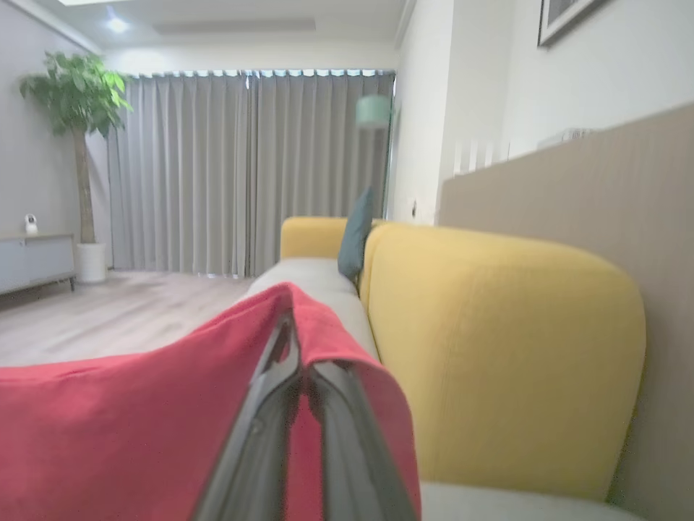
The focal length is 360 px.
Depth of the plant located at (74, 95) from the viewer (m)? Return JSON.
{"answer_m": 2.71}
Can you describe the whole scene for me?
A gripper is holding up a red cloth in a bright living room, next to a sofa with yellow backrests, pale seats and a teal cushion. Long grey curtains cover the far wall, and a tall potted plant stands on the left near a low cabinet. A framed picture hangs on the white wall at the right.
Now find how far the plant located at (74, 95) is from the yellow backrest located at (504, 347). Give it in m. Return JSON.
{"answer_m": 3.60}
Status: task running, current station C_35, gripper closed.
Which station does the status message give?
The status message gives station C_35.
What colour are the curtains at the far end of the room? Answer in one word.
Grey
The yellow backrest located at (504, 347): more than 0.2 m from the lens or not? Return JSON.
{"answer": true}
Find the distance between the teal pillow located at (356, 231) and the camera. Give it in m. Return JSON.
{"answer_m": 1.89}
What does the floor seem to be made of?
It seems to be made of light wood or wood-look planks.
